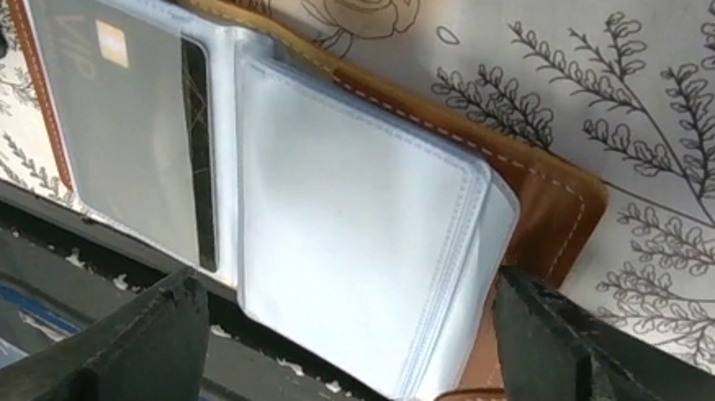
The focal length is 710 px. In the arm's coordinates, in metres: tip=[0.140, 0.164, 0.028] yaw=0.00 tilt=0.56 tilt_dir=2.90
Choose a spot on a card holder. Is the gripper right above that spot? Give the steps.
Card holder: pixel (368, 197)
Spot straight below the gripper: (380, 241)
Error right in the picture ≈ -0.004 m
Error up in the picture ≈ 0.011 m
Picture right, in the arm's axes = (cos(yaw), sin(yaw)) = (cos(0.00), sin(0.00)) = (1.000, 0.000)
Picture up, in the arm's axes = (-sin(yaw), cos(yaw)) = (0.000, 1.000)
Move = error right × picture right + error up × picture up = -0.004 × (1.000, 0.000) + 0.011 × (0.000, 1.000) = (-0.004, 0.011) m
Goal = tip + move = (0.140, 0.164) + (-0.004, 0.011) = (0.136, 0.175) m
Length of the move = √((-0.004)² + 0.011²) = 0.012 m
Lined up (within 0.02 m)? 0.012 < 0.02, so yes
